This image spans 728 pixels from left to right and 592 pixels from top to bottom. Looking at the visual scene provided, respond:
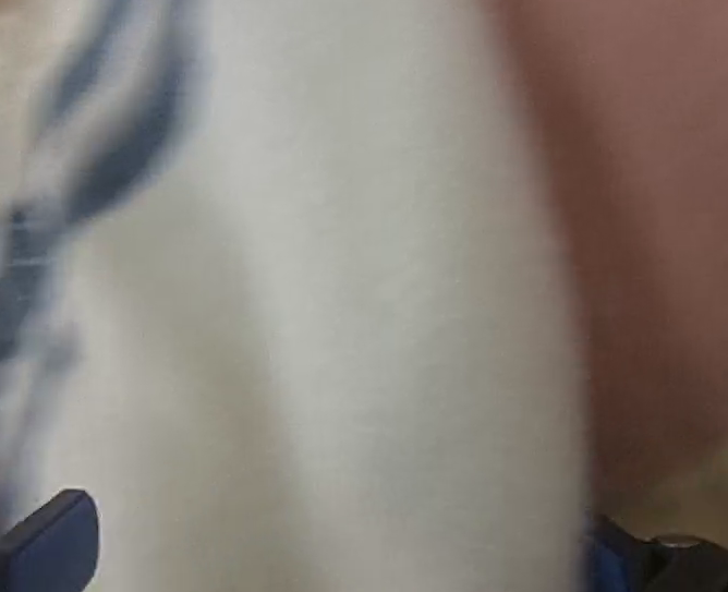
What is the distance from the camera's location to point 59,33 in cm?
41.6

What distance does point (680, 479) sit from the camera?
12.7cm

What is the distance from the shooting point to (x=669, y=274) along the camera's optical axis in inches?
5.27

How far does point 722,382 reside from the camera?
124mm

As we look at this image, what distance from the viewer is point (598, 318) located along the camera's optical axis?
0.466 feet

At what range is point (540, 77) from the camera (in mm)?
161

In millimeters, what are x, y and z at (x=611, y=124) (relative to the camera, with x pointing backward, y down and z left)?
(-146, -32, -47)

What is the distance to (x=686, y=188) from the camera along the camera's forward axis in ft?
0.436

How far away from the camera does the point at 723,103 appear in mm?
128

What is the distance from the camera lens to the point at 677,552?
0.089 meters
